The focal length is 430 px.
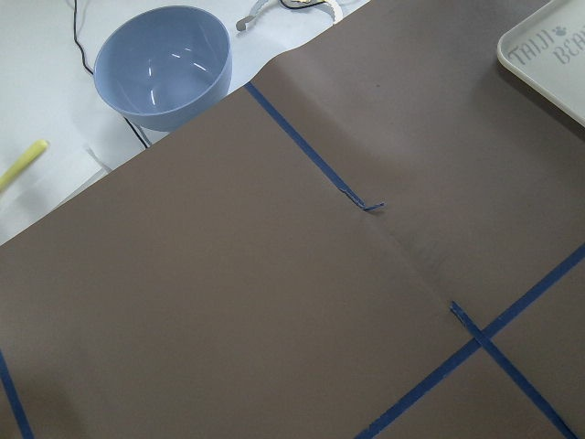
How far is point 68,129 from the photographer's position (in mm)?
668

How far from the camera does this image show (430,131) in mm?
484

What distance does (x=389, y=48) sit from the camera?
53.6 centimetres

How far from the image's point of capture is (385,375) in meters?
0.39

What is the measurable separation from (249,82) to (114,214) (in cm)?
23.2

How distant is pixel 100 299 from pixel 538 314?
0.44m

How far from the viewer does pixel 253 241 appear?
459mm

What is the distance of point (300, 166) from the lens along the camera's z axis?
0.49 metres

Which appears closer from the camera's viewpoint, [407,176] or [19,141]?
[407,176]

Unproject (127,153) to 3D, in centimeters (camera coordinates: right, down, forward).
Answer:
(-24.6, -10.3, 63.4)

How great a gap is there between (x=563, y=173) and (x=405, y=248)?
0.611 feet

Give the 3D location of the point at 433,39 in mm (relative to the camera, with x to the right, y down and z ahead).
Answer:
(177, -229, 533)

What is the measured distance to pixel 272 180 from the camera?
485 mm

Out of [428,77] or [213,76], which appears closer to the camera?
[428,77]

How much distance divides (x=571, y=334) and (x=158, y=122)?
0.52 metres

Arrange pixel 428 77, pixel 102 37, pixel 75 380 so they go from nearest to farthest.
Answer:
pixel 75 380, pixel 428 77, pixel 102 37

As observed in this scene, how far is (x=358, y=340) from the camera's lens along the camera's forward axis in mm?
406

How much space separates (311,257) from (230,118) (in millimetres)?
207

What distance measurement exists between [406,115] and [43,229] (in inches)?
17.54

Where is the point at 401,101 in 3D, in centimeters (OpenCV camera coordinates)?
(12.9, -14.3, 50.5)

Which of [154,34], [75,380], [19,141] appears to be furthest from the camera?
[19,141]

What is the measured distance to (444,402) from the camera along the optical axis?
376mm

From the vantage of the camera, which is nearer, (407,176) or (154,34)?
(407,176)
